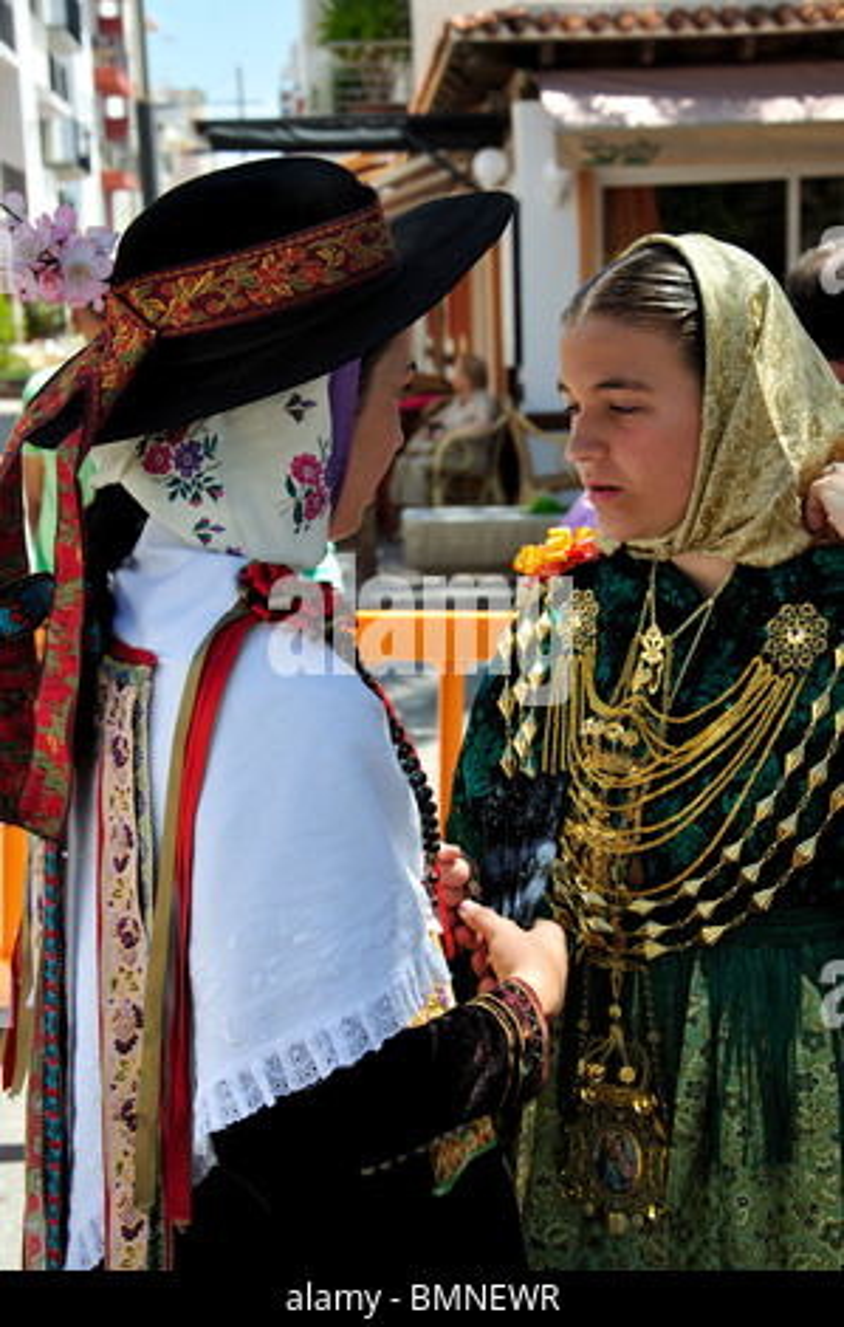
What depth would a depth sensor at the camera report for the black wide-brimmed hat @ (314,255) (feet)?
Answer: 4.5
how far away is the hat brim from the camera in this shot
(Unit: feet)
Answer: 4.5
